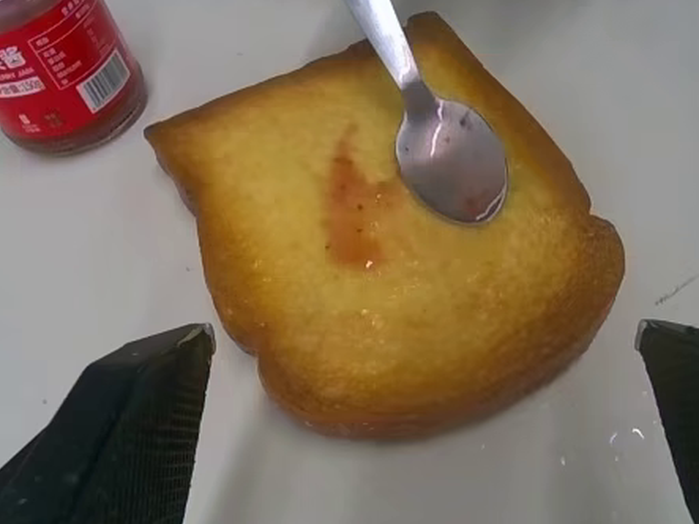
1. Is point (169, 392) more remote from the camera than point (532, 183)?
No.
2. Is the silver spoon seen at (426, 127) in front of point (491, 442), as seen from the camera?
No.
3. In terms of distance from the camera, does point (305, 286) exceed point (18, 127)?
No.
4. Where along the depth axis is point (614, 516), counting from the camera?
Roughly 13.5 cm.
5. I'd like the distance from the camera to point (567, 414).
Roughly 15.1 cm.
6. What distance is there between point (532, 183) and point (491, 442)?
Roughly 6.9 cm.
7. how far point (305, 286) from the silver spoon seen at (426, 127)
Roughly 5.7 cm.
